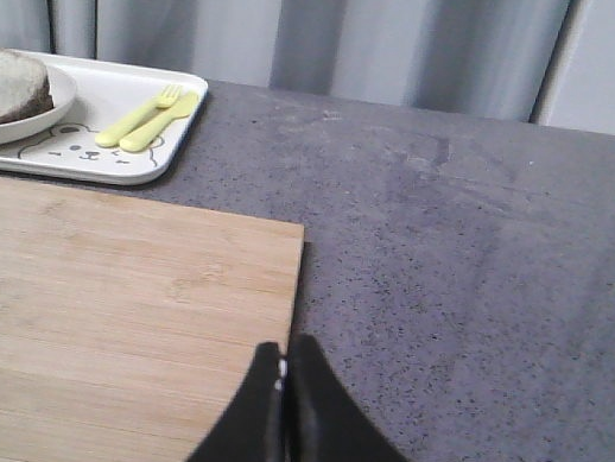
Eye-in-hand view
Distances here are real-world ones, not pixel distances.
Query: Work out how far point column 496, row 252 is from point column 316, row 175. Roughly is fine.
Result: 171 mm.
Query: I need the actual distance from point column 73, row 168 to point column 570, row 46, not the on-screen one. Roughly is fine.
Result: 557 mm.
Query: How much more depth does point column 570, row 46 have than point column 73, row 168? Roughly is fine.
Result: 222 mm.
Query: Point column 54, row 14 or point column 316, row 175: which one is farther away from the camera?
Result: Point column 54, row 14.
